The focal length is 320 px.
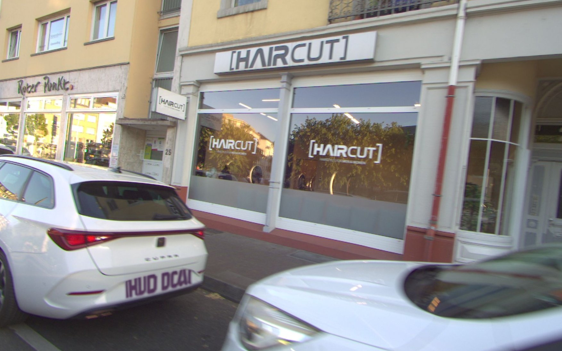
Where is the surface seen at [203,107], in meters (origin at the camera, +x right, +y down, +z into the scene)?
(-2.18, -1.82, 8.95)

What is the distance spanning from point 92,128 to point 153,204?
80.7ft

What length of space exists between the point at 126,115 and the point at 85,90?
2556 mm

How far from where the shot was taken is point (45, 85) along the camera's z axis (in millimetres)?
12832

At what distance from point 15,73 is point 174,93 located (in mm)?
11480

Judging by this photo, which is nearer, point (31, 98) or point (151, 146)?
point (151, 146)

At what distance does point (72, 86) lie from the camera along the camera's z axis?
11.8m

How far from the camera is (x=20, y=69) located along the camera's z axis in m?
14.2

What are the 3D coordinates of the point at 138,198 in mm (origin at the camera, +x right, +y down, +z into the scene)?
(-1382, 215, 3053)

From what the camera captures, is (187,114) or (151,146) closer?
(187,114)

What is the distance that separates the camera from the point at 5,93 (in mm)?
14984

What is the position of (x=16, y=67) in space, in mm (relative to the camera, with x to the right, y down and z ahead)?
(-11774, -4635, 14328)

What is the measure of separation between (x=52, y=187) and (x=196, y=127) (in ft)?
20.0

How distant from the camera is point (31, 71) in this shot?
13.7 metres

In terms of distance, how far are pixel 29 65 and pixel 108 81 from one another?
6.21m

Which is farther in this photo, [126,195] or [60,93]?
[60,93]

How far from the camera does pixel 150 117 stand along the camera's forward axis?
1076 cm

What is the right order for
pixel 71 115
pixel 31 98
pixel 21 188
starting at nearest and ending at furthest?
pixel 21 188
pixel 71 115
pixel 31 98

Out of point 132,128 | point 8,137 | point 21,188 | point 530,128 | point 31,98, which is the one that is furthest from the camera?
point 8,137

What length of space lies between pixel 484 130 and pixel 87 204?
32.6ft

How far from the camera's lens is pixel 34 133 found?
14181mm

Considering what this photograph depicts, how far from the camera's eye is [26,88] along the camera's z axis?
13716mm

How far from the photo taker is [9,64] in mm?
14973
